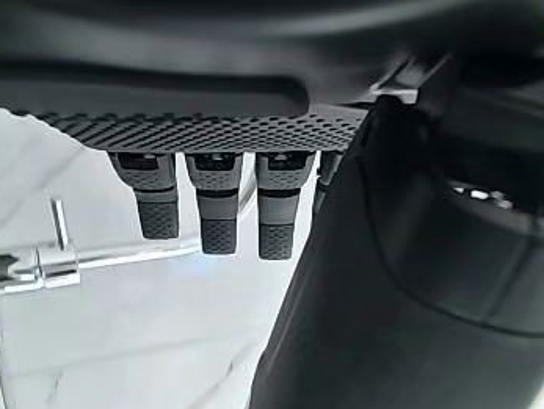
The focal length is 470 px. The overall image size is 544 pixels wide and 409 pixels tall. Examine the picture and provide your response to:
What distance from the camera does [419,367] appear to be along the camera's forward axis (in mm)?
62

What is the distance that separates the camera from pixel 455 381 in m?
0.062

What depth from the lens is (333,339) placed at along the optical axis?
0.066 metres

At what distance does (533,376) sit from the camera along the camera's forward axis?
0.204 ft

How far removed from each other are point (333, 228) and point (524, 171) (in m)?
0.024

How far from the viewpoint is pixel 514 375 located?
6.1 centimetres

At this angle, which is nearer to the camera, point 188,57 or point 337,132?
point 188,57

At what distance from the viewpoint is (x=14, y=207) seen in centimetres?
52.2

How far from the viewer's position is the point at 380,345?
2.48 inches

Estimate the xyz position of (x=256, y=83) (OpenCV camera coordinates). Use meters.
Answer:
(-0.002, -0.016, 0.063)

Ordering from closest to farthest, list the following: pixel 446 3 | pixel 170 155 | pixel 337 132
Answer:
pixel 446 3, pixel 337 132, pixel 170 155

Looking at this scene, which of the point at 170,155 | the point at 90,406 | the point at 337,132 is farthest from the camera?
the point at 90,406

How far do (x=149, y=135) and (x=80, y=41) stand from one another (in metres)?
0.033

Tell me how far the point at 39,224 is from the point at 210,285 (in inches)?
8.64

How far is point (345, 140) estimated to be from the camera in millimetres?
99

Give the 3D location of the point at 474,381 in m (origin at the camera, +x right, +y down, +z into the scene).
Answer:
(0.026, 0.023, 0.062)

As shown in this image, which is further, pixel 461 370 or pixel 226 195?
pixel 226 195

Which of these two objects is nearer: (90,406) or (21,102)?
(21,102)

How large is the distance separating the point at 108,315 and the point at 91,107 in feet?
1.790

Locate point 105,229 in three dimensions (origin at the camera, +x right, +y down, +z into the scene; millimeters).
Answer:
(-201, 30, 561)

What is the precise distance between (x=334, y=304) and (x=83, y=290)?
0.549 meters

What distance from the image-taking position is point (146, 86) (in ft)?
0.211

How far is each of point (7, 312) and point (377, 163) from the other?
57.3cm
